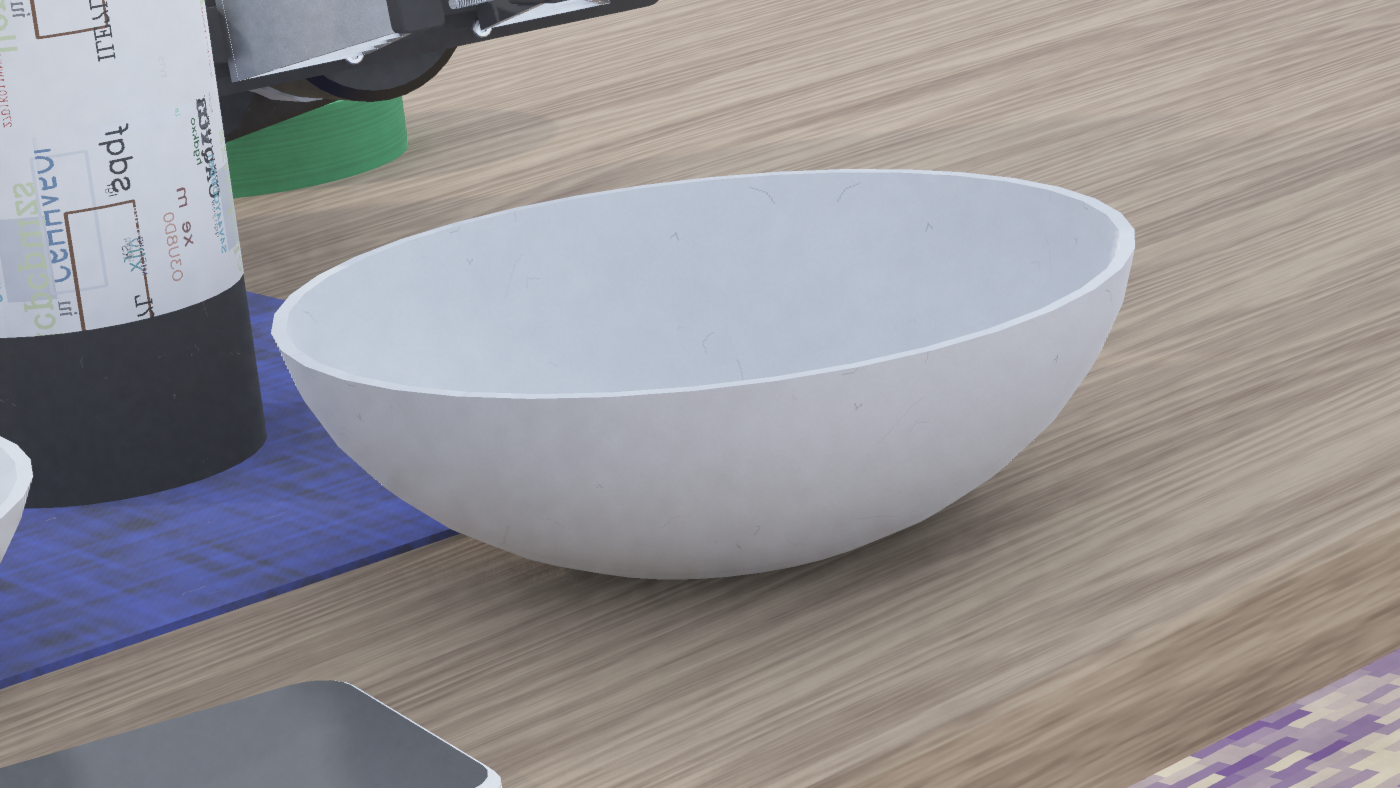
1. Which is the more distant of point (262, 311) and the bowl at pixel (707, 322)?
Probably point (262, 311).
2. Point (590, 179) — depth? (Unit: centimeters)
Around 110.2 cm.
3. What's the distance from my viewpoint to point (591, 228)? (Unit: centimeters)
Estimated at 82.8 cm.
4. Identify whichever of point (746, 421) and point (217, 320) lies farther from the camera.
Point (217, 320) is the farther one.
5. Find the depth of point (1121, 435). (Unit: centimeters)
Estimated at 79.6 cm.
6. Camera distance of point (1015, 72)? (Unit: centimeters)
The depth is 119.0 cm.
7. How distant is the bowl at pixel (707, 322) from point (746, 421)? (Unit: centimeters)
Estimated: 15.8 cm.
